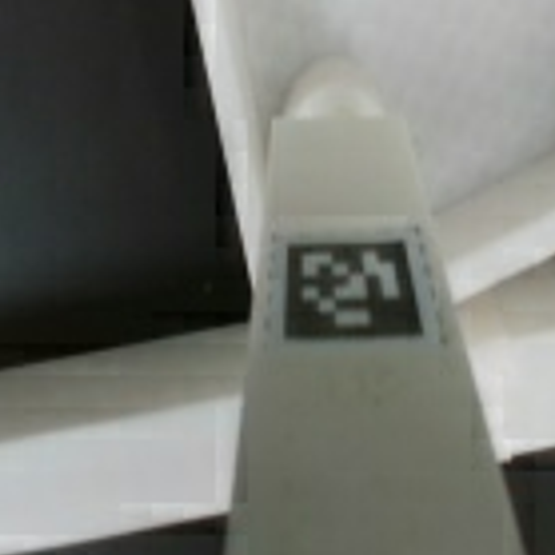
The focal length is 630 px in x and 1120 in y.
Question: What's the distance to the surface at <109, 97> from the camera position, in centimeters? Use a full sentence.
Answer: Measured from the camera, the surface at <109, 97> is 18.9 centimeters away.

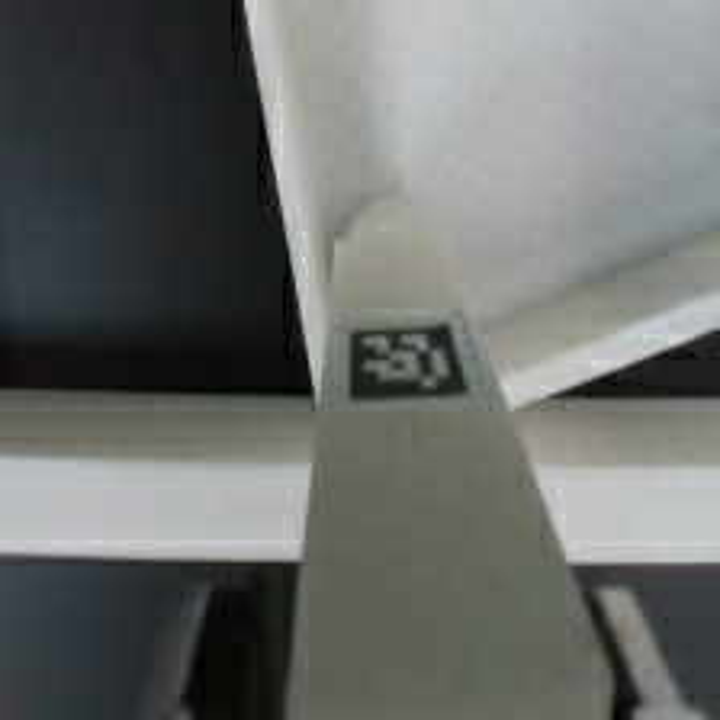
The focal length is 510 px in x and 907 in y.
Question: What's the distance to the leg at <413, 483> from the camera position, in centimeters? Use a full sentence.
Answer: Measured from the camera, the leg at <413, 483> is 7.1 centimeters away.

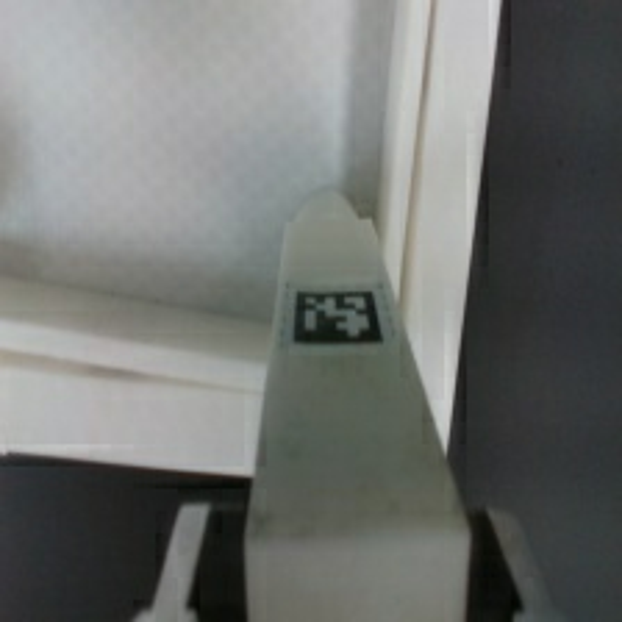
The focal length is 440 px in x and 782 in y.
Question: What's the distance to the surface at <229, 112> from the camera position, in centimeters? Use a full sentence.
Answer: Measured from the camera, the surface at <229, 112> is 17.5 centimeters away.

